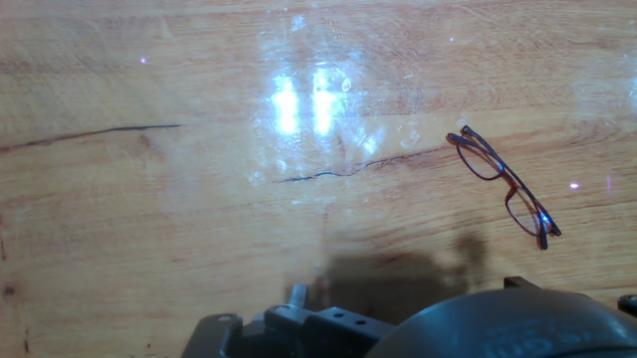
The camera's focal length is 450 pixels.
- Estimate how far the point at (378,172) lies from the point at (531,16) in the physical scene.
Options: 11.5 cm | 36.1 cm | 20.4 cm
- 20.4 cm
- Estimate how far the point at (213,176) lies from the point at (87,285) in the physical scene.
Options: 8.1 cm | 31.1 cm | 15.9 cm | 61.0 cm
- 15.9 cm
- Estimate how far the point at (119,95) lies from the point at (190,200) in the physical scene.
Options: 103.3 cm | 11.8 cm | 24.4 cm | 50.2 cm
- 11.8 cm
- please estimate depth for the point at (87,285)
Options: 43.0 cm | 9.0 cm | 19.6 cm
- 43.0 cm
